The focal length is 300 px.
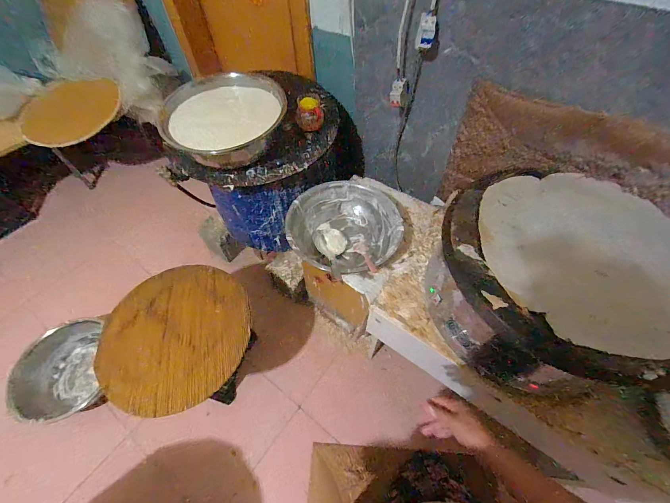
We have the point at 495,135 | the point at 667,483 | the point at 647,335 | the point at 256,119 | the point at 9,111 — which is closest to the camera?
the point at 667,483

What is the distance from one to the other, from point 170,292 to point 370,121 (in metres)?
1.028

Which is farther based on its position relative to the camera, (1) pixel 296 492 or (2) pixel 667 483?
(1) pixel 296 492

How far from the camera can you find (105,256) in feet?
6.052

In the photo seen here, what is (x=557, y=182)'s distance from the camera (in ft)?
2.544

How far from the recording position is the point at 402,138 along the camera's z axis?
48.12 inches

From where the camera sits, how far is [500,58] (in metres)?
0.829

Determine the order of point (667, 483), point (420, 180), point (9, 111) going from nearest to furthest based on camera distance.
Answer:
point (667, 483), point (420, 180), point (9, 111)

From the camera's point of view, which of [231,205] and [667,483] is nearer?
[667,483]

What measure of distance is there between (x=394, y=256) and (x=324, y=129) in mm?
507

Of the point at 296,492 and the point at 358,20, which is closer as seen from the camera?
the point at 358,20

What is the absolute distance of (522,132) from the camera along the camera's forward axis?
882 mm

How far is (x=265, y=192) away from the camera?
1.144 m

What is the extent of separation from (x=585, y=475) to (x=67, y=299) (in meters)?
2.278

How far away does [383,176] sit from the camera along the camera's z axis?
1378 mm

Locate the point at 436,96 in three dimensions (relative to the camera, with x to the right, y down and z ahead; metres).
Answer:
(0.347, -0.526, 1.025)

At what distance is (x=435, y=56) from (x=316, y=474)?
1.529 metres

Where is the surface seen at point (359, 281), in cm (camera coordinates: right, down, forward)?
(7.9, 9.7, 98.0)

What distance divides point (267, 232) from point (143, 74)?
1311 mm

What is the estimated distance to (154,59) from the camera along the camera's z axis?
68.11 inches

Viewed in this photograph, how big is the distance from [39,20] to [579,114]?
240.9 centimetres

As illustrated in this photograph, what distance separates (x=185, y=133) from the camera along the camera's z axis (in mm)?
983

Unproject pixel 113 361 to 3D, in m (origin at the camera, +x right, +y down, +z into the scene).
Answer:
(-0.695, 0.345, 0.942)
